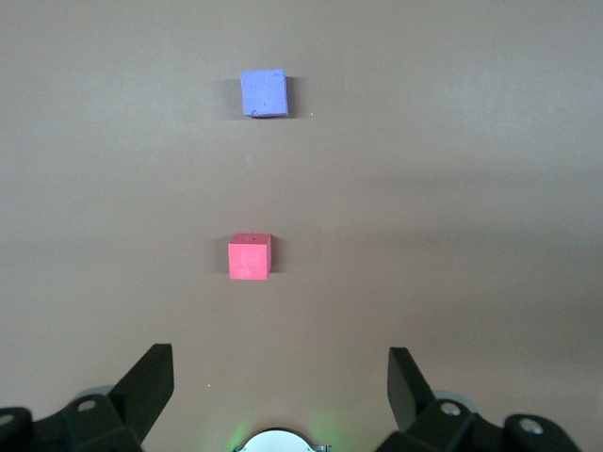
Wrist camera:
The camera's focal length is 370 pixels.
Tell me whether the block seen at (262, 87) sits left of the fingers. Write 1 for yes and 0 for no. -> 1
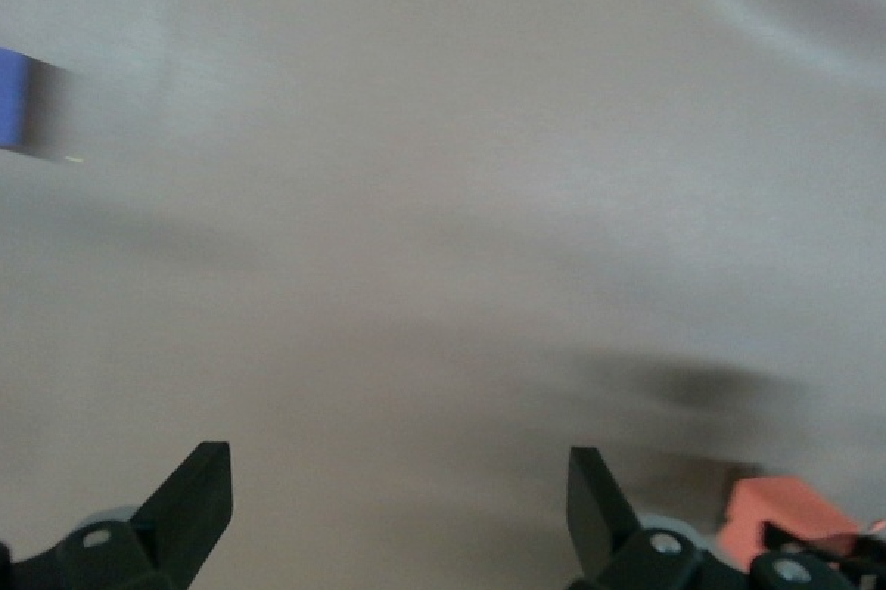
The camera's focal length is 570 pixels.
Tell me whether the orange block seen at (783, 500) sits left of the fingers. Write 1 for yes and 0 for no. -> 0
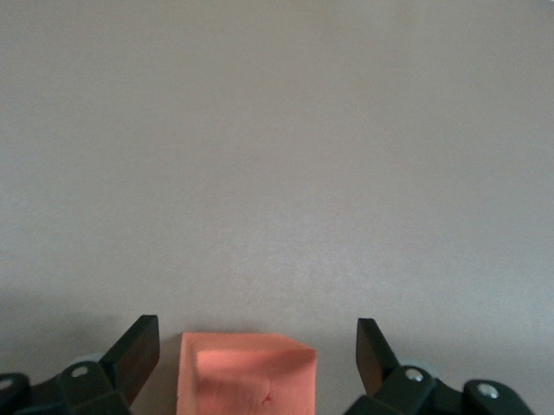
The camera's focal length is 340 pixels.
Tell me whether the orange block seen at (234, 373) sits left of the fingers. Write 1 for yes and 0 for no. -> 1
